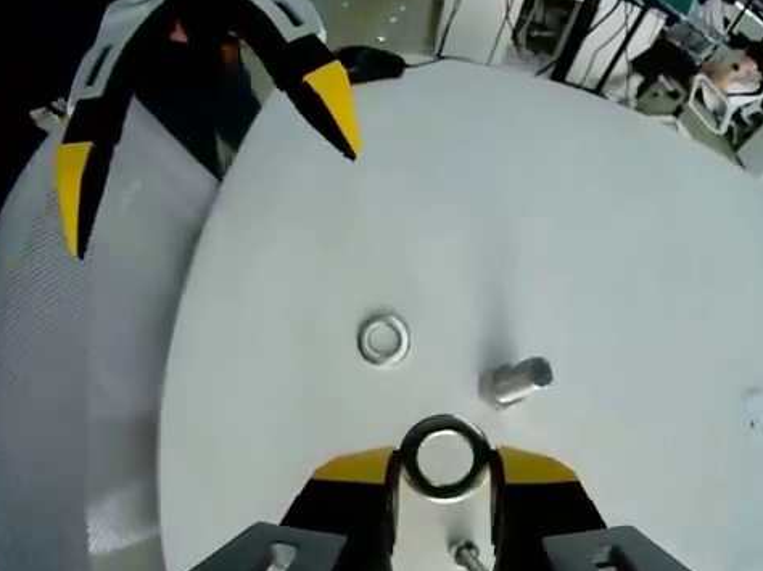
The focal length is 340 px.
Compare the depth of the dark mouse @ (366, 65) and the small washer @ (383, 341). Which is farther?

the dark mouse

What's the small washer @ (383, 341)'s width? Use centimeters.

3.6 cm

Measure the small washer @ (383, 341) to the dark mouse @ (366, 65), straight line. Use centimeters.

31.9 cm

